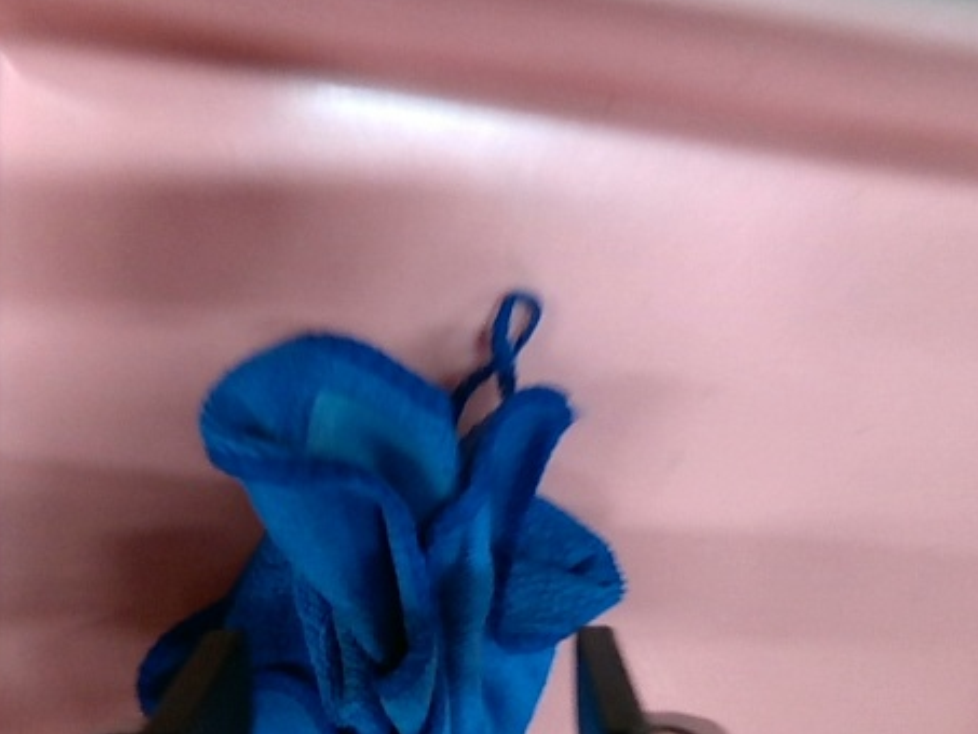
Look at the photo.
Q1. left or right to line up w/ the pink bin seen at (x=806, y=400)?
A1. right

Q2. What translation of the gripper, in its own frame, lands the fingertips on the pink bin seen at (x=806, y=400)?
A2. 9.9 cm right, 4.3 cm up, 5.6 cm forward

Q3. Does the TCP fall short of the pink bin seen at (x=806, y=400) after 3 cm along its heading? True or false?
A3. true

